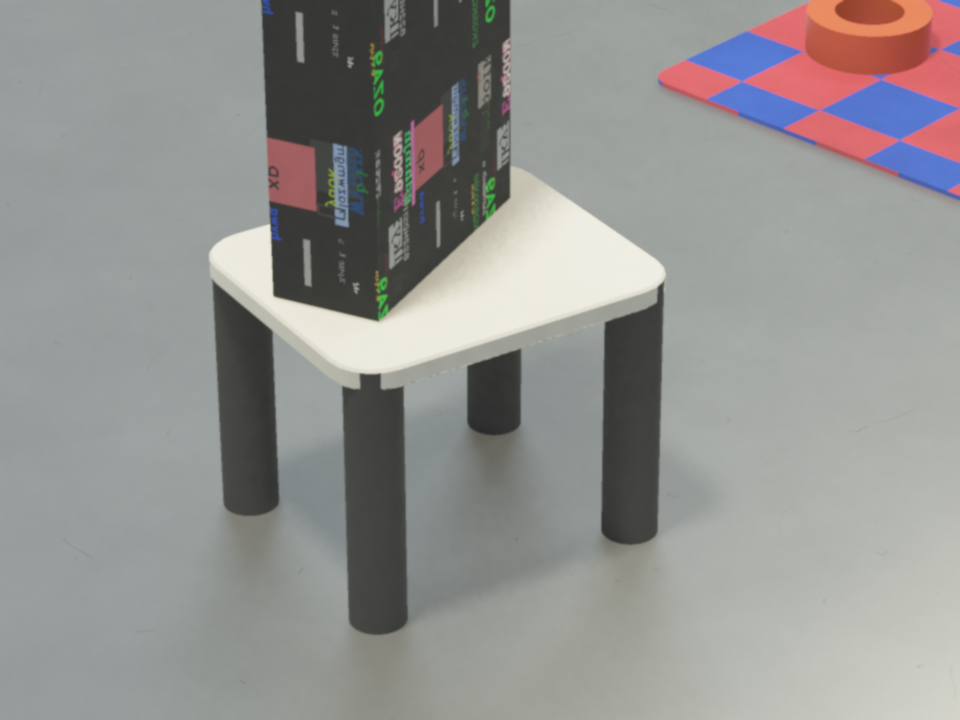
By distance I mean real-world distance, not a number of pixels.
### How far are point (322, 44) and point (418, 104) from each other? Tell me briefly.
Looks like 4.7 cm.

### What's the depth to point (238, 654)? Tell me briefly.
Close to 111.6 cm.

### How much distance separates the camera from point (521, 162)? Tell me briefly.
Looks like 143.7 cm.

### i need the depth for point (322, 44)
Answer in a sentence.
It's roughly 106.2 cm from the lens.

### What's the range from the camera to point (851, 264)? Tell me briefly.
Roughly 135.5 cm from the viewpoint.

